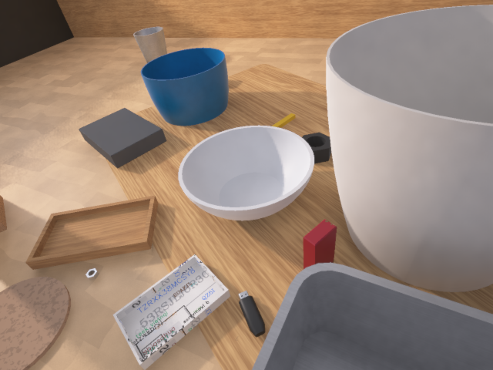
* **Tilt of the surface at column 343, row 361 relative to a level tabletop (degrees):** 0°
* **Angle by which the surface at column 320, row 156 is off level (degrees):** 90°
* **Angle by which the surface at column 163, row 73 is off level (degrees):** 87°
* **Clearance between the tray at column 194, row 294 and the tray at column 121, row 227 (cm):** 4.9 cm
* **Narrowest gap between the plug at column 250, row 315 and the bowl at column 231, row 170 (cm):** 6.4 cm
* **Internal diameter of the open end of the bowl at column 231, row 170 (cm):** 13.6 cm
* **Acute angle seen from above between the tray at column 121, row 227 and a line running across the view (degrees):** 6°
